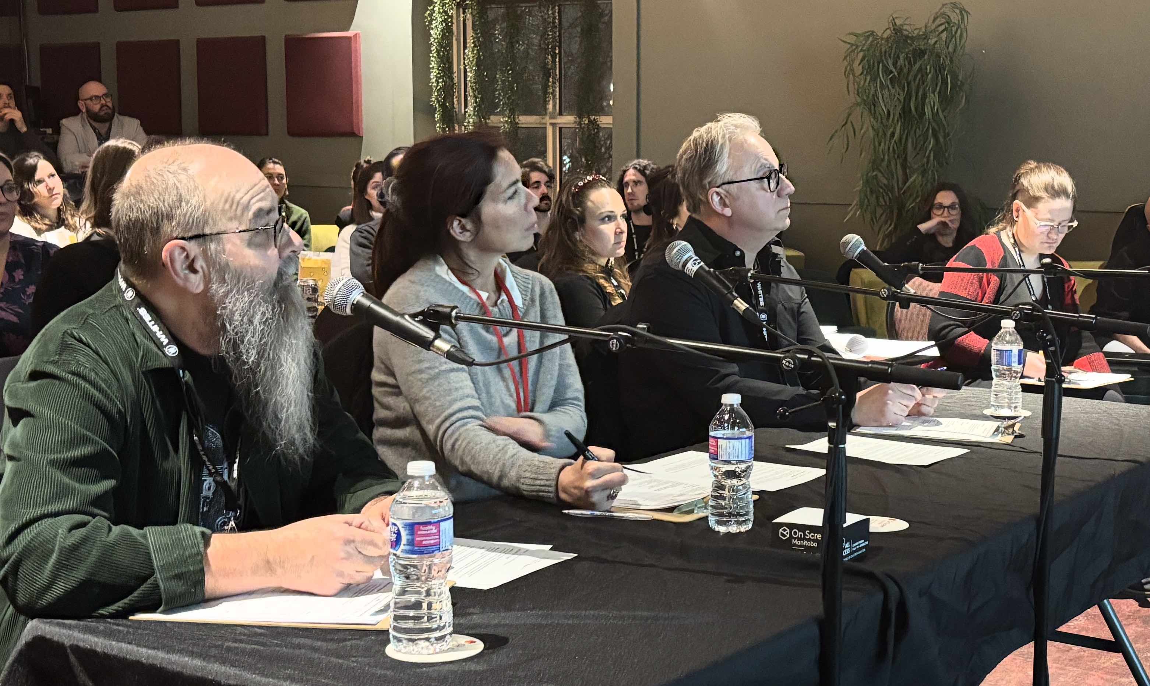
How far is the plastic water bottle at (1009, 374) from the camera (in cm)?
294.3
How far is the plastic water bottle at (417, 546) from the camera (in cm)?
135.0
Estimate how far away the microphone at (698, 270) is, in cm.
172.4
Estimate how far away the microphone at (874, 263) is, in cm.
215.8
